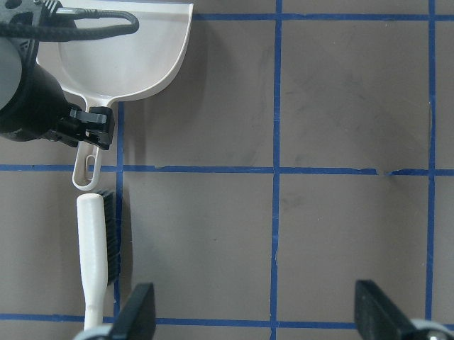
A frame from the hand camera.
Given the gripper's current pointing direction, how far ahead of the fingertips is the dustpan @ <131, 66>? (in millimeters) 370
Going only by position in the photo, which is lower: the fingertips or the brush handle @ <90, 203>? the fingertips
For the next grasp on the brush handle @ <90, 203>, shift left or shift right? left
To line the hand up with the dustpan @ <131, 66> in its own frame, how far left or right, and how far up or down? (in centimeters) left 16.4; up 18.6
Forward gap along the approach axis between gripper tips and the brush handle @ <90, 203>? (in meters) 0.297
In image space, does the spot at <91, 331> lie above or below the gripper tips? below
